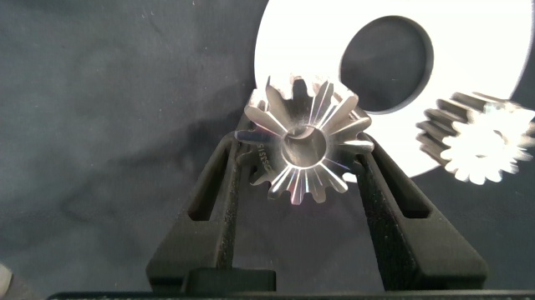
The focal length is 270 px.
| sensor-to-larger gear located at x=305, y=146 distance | 10 cm |
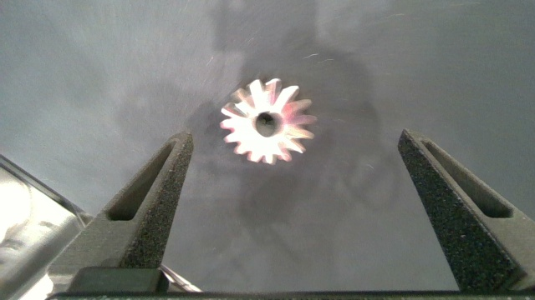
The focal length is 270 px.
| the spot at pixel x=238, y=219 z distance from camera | 22 cm |
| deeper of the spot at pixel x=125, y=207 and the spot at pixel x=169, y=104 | the spot at pixel x=169, y=104 |
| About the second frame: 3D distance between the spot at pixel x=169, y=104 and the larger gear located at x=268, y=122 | 7 cm |
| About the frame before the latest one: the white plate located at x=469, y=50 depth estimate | 14 cm |
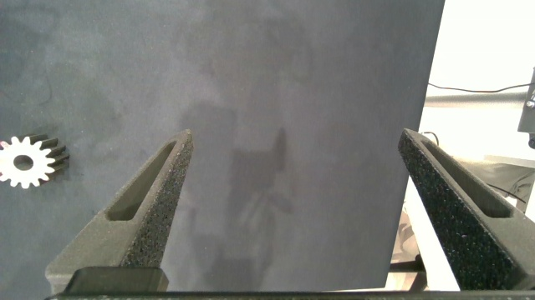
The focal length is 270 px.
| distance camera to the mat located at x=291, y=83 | 34 cm |
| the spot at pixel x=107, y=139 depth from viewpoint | 30 cm |
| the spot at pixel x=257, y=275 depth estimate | 37 cm |
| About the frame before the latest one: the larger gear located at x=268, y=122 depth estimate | 16 cm |
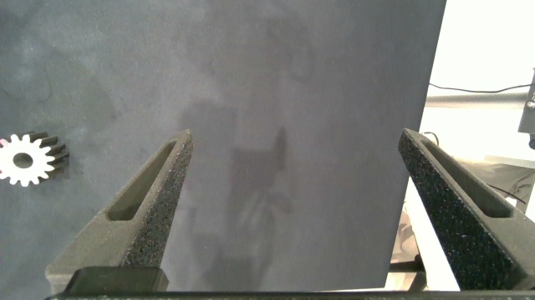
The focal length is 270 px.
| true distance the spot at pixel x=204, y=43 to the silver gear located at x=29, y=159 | 21 cm |
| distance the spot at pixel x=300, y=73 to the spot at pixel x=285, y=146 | 9 cm |
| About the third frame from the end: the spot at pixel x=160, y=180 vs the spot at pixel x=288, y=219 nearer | the spot at pixel x=160, y=180 |
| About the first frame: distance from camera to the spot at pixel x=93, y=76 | 15 cm |
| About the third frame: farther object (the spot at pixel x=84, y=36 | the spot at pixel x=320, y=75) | the spot at pixel x=320, y=75 |
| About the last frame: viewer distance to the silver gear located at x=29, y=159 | 26 cm |
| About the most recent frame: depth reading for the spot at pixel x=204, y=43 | 30 cm |
